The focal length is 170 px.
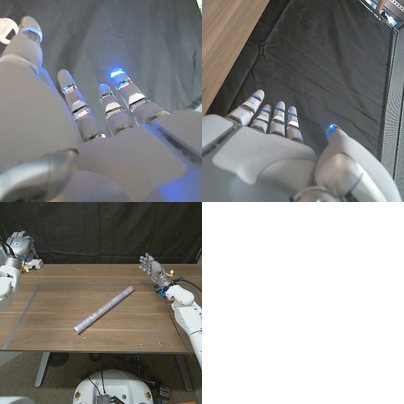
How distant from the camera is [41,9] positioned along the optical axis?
0.455m

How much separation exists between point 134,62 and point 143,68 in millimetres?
43

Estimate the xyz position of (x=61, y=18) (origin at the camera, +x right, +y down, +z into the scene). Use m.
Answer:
(-0.120, -0.228, 0.484)

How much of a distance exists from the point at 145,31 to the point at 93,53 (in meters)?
0.184

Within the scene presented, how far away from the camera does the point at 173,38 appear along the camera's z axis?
24.99 inches

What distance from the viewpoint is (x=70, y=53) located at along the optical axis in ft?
1.715

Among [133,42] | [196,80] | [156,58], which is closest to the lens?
[133,42]

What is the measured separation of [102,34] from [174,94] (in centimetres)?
35.9

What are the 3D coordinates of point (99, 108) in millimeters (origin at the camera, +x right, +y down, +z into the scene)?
(-12, 24, 618)

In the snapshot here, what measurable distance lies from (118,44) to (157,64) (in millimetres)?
161

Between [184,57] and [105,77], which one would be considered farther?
[184,57]

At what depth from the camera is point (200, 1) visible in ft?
2.145

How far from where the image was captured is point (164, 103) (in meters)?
0.711

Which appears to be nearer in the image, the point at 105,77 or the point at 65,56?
the point at 65,56

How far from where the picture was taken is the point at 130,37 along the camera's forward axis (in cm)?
58.0

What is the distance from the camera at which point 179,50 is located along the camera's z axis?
65.8 cm

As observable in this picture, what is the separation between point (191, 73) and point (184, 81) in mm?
35

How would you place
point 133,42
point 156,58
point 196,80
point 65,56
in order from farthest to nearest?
1. point 196,80
2. point 156,58
3. point 133,42
4. point 65,56

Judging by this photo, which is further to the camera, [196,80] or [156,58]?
[196,80]

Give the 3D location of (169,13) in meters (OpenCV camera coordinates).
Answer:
(0.210, -0.262, 0.601)

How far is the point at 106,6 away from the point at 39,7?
0.204 meters

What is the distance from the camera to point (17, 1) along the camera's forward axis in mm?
425

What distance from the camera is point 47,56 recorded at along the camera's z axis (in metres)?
0.500
